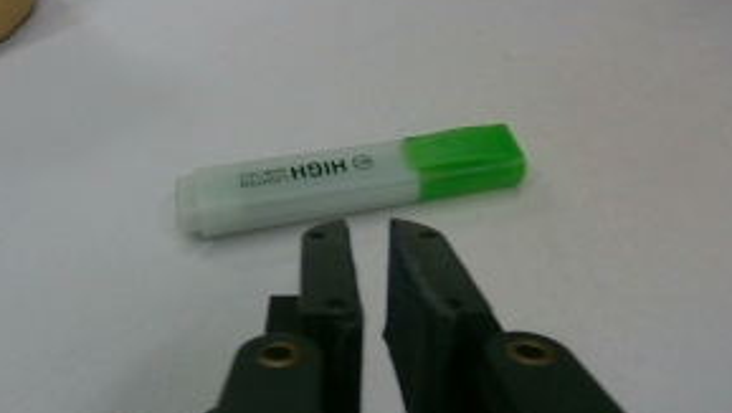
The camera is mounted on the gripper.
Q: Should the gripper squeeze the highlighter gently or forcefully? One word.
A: Gently
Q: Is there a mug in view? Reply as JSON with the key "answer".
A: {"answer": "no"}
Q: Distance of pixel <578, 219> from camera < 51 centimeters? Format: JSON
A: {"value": true}
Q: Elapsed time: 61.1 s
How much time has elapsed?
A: The elapsed time is 61.1 seconds.
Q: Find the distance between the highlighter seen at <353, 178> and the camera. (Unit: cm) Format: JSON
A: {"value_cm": 20}
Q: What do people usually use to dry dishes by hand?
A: A dish towel
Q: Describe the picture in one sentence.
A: A pen-like object with a translucent white body and a green cap lies on a pale surface in front of two black gripper fingers.
